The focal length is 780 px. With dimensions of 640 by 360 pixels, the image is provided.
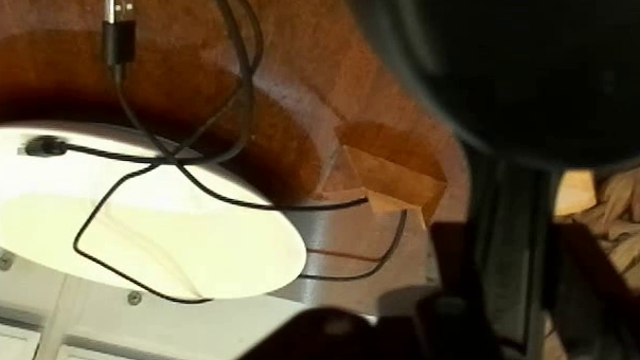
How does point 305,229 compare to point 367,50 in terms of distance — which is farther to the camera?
point 305,229

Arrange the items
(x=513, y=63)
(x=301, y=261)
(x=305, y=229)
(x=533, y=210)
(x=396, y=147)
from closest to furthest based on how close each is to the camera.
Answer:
(x=513, y=63), (x=533, y=210), (x=396, y=147), (x=301, y=261), (x=305, y=229)

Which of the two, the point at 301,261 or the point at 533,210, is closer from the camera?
the point at 533,210

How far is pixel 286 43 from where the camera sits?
1.130 ft

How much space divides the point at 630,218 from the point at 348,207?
17.9 cm

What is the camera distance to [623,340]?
4.71 inches

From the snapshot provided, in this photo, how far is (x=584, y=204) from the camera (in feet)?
1.239

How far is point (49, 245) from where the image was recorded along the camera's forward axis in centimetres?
55.3

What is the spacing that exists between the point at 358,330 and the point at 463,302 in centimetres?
1.9

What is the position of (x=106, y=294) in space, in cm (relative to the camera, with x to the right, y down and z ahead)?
(-46.3, 25.1, 172.1)

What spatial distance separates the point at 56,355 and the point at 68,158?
4.291ft

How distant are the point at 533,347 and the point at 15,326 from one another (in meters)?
1.646

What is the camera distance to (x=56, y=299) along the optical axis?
66.58 inches

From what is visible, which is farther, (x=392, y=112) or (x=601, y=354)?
(x=392, y=112)

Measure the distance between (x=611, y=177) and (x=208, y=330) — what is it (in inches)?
57.94

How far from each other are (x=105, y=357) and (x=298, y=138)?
1.377 meters

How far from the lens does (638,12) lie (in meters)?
0.121

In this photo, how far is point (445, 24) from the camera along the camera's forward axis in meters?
0.122

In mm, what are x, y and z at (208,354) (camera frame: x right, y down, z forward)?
(-243, 382, 1713)

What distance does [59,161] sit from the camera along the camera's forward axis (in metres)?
0.459

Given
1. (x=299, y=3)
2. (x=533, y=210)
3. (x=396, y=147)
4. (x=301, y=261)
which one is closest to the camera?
(x=533, y=210)

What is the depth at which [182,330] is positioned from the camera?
5.663 ft

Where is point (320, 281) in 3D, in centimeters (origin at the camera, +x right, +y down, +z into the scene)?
(0.1, 7.9, 60.3)
